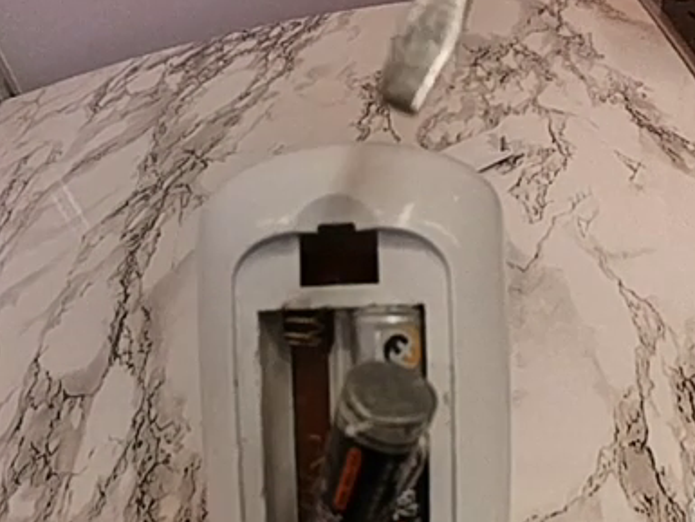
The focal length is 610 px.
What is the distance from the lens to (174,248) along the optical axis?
316 millimetres

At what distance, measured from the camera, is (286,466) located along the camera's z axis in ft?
0.26

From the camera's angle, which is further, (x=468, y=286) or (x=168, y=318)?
(x=168, y=318)

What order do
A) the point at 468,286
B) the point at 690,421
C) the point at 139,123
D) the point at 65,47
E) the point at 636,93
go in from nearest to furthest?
the point at 468,286 < the point at 690,421 < the point at 636,93 < the point at 139,123 < the point at 65,47

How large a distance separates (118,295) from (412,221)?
25.4 centimetres

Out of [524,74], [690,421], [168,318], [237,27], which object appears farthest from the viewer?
[237,27]

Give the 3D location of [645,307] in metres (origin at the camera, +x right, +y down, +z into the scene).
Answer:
(0.115, 0.016, 0.216)

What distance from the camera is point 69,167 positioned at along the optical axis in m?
0.44

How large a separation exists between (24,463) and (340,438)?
0.23 meters

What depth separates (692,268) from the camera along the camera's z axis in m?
0.22

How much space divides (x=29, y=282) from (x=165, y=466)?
183 mm

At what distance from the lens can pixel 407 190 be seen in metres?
0.08

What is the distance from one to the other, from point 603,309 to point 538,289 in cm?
2.8

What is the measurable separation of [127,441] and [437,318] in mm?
191

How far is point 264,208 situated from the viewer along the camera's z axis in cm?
8.0

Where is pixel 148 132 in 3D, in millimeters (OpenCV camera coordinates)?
(-149, -99, 439)

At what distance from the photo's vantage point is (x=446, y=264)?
7.7 cm

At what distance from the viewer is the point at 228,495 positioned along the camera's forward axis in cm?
7.7

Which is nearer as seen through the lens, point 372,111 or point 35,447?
point 35,447

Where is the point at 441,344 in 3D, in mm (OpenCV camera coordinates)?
(12, 10, 75)

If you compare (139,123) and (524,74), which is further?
(139,123)

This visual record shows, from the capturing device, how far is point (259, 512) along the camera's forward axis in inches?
2.97

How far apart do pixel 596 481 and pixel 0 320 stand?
12.38 inches
